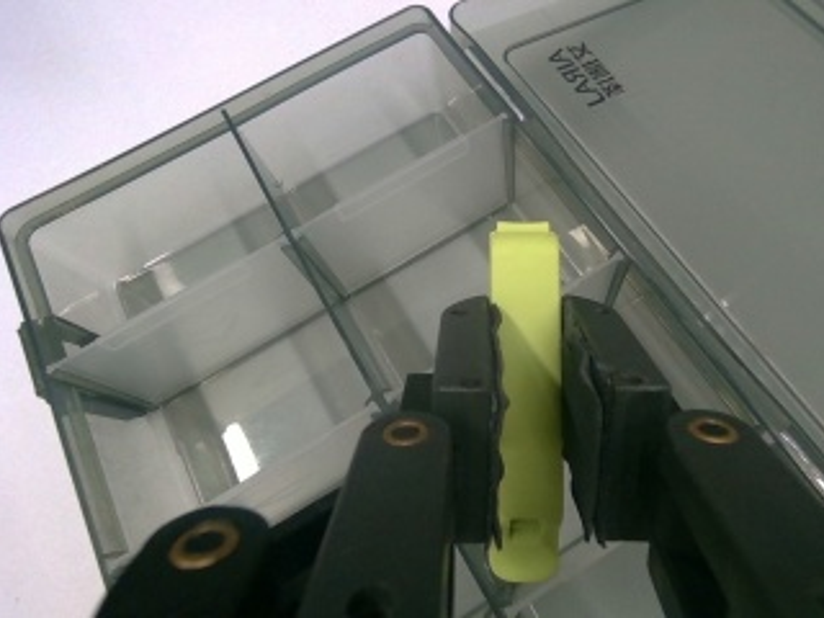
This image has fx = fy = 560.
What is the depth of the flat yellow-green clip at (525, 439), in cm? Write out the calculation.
Actual size ≈ 5.6 cm
Edge pixels: (524, 580), (527, 222)
Apparent size = √((527 − 524)² + (580 − 222)²) = 358 px
Depth = focal length × actual size / apparent size = 560 × 5.6 / 358 = 8.8 cm
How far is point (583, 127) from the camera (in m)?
0.17
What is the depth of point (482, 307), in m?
0.09
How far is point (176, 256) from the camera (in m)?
0.18
